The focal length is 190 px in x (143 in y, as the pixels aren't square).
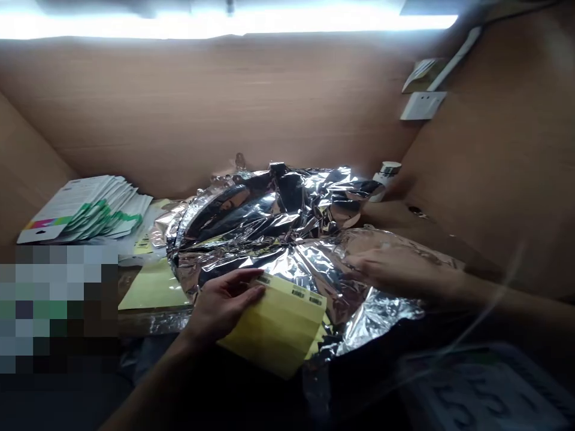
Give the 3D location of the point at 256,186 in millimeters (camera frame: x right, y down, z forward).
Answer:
(-86, -106, 503)

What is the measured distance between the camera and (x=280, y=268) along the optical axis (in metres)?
0.461

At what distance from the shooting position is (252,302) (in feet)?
0.944

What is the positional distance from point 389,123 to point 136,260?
0.905m

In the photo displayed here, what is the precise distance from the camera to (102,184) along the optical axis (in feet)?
1.678

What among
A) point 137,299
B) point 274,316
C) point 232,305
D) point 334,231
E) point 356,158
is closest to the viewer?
point 232,305

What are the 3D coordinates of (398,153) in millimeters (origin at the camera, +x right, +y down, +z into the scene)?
(386, -293, 705)

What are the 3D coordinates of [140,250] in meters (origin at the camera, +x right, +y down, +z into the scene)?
(-0.415, 0.131, 0.490)

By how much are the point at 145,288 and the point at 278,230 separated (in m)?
0.351

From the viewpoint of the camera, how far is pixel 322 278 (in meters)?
0.446

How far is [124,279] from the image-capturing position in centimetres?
42.2

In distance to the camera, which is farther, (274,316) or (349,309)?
(349,309)

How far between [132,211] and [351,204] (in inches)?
28.35

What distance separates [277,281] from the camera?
32.5cm

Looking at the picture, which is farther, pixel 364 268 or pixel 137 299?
pixel 137 299

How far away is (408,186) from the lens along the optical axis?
73.4 cm

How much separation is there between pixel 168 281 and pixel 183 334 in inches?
9.13

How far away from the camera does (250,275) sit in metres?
0.306

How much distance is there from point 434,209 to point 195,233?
705 mm

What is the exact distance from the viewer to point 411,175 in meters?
0.714

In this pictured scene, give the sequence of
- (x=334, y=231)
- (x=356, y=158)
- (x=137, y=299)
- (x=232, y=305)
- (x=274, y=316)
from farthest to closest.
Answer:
1. (x=356, y=158)
2. (x=334, y=231)
3. (x=137, y=299)
4. (x=274, y=316)
5. (x=232, y=305)

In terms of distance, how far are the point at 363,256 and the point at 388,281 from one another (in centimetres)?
5.8
